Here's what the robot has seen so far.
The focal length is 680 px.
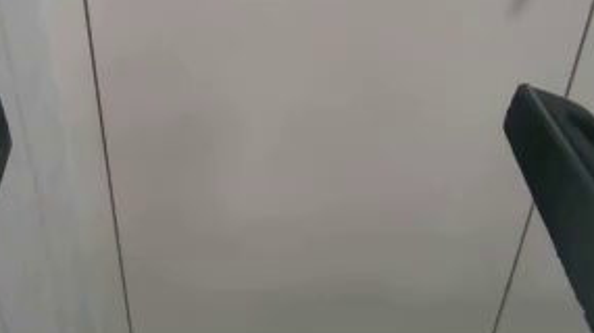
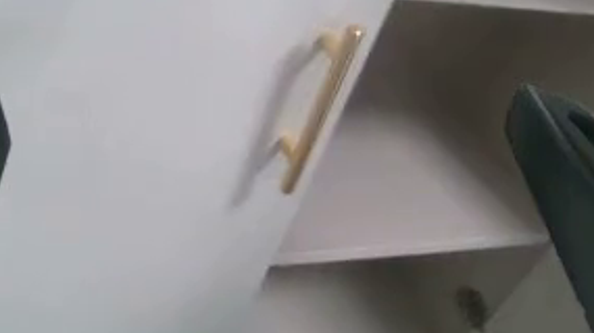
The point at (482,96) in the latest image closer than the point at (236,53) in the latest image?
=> no
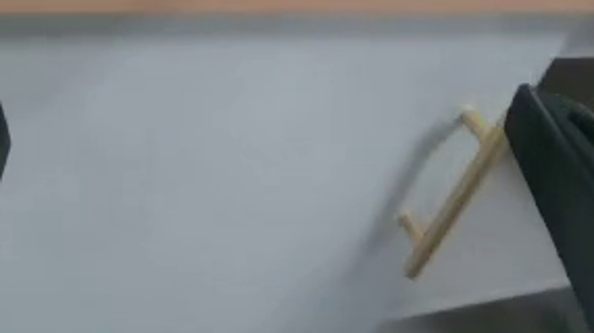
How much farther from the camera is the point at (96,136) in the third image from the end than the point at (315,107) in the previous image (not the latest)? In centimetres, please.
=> 14.1 cm
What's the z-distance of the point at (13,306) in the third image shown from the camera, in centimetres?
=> roughly 34.3 cm
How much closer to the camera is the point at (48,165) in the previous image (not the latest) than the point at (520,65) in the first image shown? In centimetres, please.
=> 16.2 cm
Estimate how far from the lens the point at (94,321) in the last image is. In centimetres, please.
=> roughly 38.4 cm
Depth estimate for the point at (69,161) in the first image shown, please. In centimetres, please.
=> roughly 56.9 cm
